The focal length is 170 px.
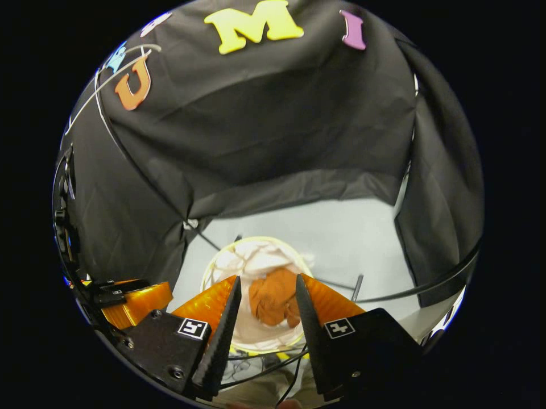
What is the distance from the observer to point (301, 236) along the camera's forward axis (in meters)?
1.00

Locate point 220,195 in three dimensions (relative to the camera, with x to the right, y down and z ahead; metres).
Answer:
(-0.328, -0.066, 1.049)

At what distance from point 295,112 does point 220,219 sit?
0.97m

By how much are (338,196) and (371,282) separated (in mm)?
633

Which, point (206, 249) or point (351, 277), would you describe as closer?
point (351, 277)

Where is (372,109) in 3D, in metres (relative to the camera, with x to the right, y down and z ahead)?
(0.447, -0.497, 0.533)

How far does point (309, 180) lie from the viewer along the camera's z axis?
3.243 feet

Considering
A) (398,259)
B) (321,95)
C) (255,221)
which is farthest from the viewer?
(255,221)

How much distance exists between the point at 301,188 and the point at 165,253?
1183mm

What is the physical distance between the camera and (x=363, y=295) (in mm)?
714

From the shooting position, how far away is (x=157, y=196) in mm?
792

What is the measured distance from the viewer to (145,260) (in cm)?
96.4

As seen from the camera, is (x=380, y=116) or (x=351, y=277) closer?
(x=380, y=116)

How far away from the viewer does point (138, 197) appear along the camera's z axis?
71.1 cm

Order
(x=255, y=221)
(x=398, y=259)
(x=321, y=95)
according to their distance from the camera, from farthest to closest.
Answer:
(x=255, y=221) > (x=398, y=259) > (x=321, y=95)

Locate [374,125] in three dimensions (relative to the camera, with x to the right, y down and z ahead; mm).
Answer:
(487, -443, 615)

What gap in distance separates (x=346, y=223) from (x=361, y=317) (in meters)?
0.98

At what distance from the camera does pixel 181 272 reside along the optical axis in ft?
3.84

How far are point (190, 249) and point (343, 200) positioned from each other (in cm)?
121.0

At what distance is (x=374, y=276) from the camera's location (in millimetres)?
754

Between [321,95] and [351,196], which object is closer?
[321,95]

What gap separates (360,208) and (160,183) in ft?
3.84

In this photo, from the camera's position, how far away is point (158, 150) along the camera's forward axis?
0.62 m
